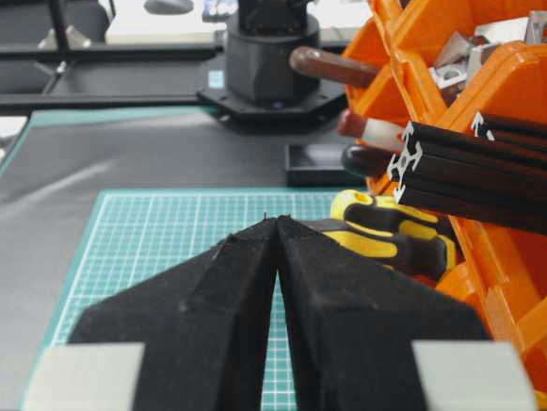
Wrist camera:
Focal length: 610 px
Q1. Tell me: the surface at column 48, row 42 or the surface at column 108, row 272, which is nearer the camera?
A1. The surface at column 108, row 272.

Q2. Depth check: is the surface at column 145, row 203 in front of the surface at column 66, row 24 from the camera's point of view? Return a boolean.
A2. True

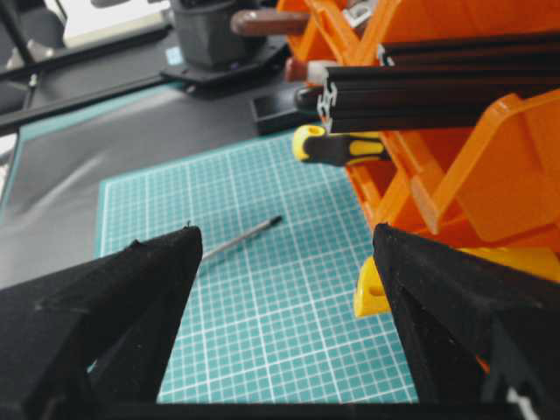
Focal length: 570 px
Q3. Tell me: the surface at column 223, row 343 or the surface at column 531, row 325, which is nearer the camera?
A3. The surface at column 531, row 325.

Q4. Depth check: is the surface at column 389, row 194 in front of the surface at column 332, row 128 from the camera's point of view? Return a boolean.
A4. False

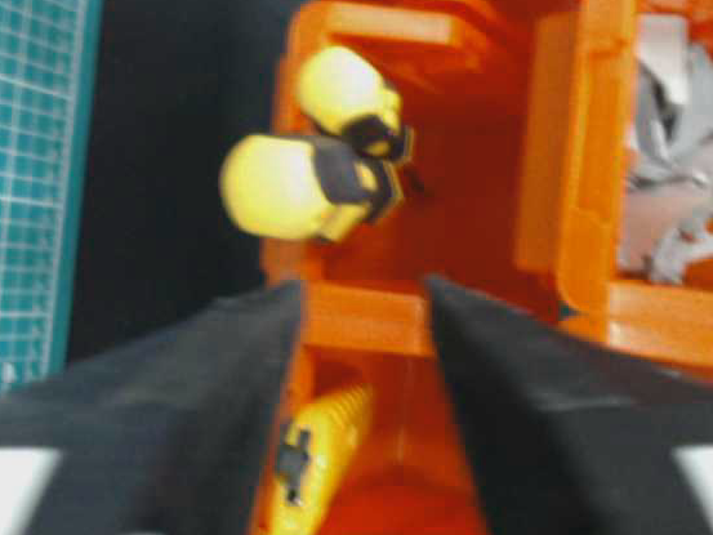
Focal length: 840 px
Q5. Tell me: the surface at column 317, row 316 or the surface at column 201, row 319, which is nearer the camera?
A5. The surface at column 201, row 319.

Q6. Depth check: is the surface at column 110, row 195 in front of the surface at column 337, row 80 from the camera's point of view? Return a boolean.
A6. False

